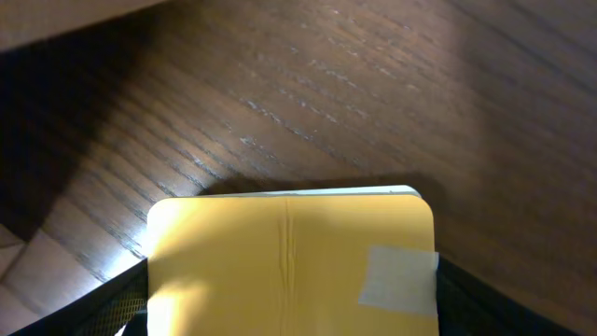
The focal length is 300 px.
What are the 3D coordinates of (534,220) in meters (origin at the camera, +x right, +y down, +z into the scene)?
(0.077, 0.018, 0.097)

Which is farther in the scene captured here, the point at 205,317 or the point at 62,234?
the point at 62,234

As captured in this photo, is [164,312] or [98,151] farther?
[98,151]

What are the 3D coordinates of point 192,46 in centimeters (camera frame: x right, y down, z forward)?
(-3.7, -4.3, 10.8)

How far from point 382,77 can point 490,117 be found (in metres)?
0.037

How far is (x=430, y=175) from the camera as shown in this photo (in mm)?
100

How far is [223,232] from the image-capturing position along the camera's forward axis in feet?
0.283

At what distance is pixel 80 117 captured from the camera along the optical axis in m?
0.110

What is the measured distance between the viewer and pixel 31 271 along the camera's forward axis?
0.109m

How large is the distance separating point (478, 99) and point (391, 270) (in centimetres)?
6.3

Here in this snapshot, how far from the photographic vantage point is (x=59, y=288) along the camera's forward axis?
109mm

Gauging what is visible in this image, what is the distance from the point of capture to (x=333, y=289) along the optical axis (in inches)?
3.28

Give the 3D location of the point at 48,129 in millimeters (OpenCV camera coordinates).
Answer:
(-92, -14, 111)

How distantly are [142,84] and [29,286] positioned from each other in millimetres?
84

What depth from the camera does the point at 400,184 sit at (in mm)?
101

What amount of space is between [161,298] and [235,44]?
84 millimetres

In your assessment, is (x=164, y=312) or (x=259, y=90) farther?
(x=259, y=90)

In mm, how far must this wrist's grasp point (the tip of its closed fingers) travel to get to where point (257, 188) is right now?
32

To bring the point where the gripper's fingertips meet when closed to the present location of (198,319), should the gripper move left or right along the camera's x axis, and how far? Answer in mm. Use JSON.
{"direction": "left", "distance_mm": 27}

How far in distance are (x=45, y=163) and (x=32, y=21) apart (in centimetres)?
5.3

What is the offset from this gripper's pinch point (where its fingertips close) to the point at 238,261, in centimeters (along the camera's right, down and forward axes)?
(-1.6, -0.8, -1.0)

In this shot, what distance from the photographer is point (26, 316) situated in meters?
0.109

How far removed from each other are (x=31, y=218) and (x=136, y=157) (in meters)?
0.047

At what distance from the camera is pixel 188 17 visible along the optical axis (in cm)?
10.8
